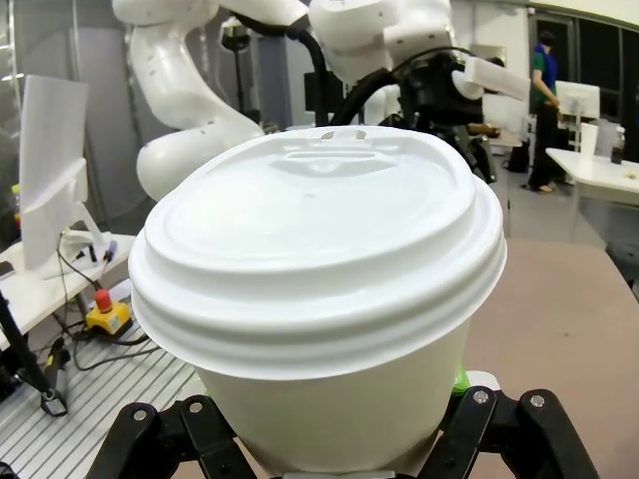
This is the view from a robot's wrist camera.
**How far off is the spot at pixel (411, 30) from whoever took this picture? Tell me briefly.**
Roughly 33.0cm.

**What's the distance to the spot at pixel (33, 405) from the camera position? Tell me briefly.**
Estimated at 52.6cm.

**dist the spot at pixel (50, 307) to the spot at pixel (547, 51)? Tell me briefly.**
Close to 434.8cm.

